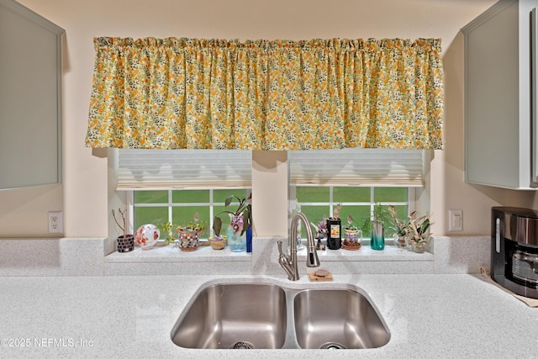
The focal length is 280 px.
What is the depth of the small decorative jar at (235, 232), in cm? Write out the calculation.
Edges: (234, 215), (236, 252)
Physical span ≈ 21.2 cm
Apparent span = √((236 − 234)² + (252 − 215)²) = 37 px
Distance = focal length × physical span ÷ apparent span = 280 × 21.2 ÷ 37 = 160.4 cm
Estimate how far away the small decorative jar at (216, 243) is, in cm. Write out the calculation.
Edges: (208, 240), (227, 240)
Physical span ≈ 11.2 cm
Apparent span = 227 − 208 = 19 px
Distance = focal length × physical span ÷ apparent span = 280 × 11.2 ÷ 19 = 165.1 cm
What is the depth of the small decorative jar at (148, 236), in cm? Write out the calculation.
Edges: (134, 236), (159, 236)
Physical span ≈ 15.0 cm
Apparent span = 159 − 134 = 25 px
Distance = focal length × physical span ÷ apparent span = 280 × 15.0 ÷ 25 = 168.0 cm
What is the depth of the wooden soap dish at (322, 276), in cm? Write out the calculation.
Edges: (308, 275), (332, 275)
Physical span ≈ 12.4 cm
Apparent span = 332 − 308 = 24 px
Distance = focal length × physical span ÷ apparent span = 280 × 12.4 ÷ 24 = 144.7 cm
